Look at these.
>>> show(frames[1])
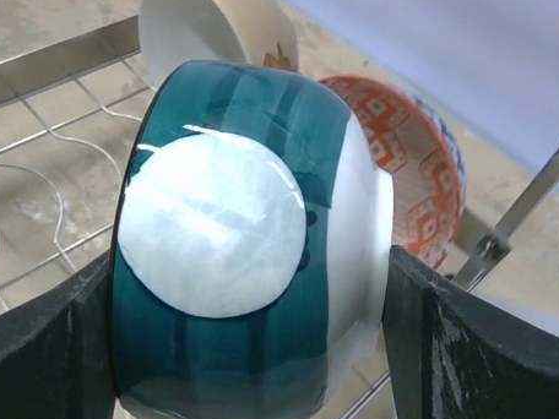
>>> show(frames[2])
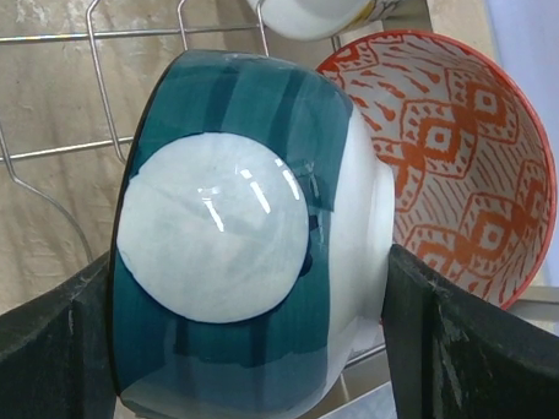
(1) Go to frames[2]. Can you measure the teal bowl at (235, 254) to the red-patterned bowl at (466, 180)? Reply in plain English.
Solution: Looks like 15.7 centimeters.
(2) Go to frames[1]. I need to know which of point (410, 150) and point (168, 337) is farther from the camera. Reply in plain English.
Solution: Point (410, 150) is farther.
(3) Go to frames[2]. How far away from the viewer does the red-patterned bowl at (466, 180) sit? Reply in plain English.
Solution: It's about 23.7 centimeters away.
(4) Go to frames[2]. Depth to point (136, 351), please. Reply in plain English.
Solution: It's about 11.6 centimeters away.
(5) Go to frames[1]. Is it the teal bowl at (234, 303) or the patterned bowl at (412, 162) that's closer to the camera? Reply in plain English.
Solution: The teal bowl is in front.
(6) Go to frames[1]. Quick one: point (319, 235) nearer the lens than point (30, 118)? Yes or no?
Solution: yes
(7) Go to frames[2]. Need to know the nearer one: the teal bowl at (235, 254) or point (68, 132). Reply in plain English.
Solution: The teal bowl at (235, 254), by the look of it.
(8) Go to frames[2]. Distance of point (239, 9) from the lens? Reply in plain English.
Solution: About 28.1 centimeters.
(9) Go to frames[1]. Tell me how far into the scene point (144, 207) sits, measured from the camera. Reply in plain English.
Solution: It's roughly 11.5 centimeters from the lens.
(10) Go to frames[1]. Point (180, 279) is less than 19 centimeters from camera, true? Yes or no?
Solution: yes
